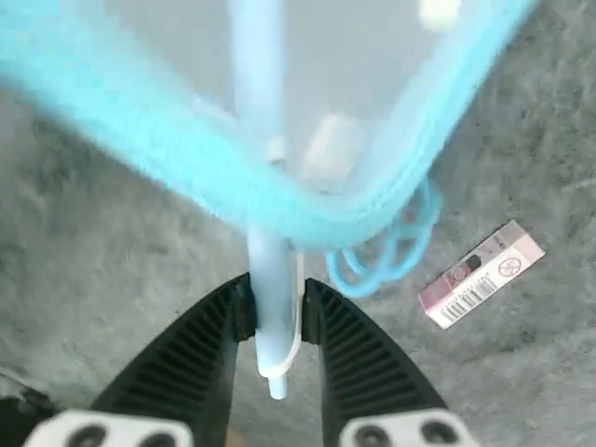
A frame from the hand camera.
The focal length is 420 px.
Do you think the spot at pixel (525, 366) or the spot at pixel (187, 413) is closer to the camera?
A. the spot at pixel (187, 413)
B. the spot at pixel (525, 366)
Answer:
A.
Would the spot at pixel (52, 128) be farther from the viewpoint than the spot at pixel (395, 381)?
A. No
B. Yes
Answer:
B.
At what distance from the camera does the spot at pixel (406, 247) appear?
A. 203 mm
B. 395 mm
Answer:
A.
